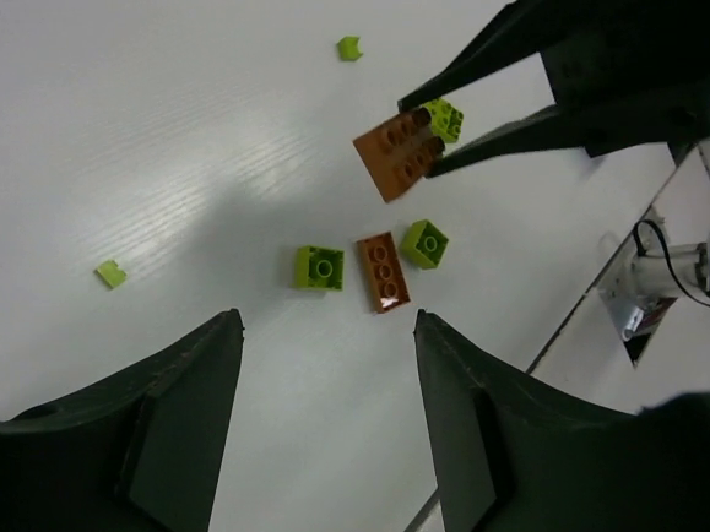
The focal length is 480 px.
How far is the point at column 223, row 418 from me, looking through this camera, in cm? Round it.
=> 13 centimeters.
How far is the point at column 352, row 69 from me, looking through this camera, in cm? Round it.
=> 42 centimeters.
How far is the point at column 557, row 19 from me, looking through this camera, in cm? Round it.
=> 18 centimeters.
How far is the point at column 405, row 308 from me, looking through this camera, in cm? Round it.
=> 42 centimeters.
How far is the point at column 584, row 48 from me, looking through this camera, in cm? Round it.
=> 21 centimeters.
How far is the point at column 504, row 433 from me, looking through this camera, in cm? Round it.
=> 7 centimeters.
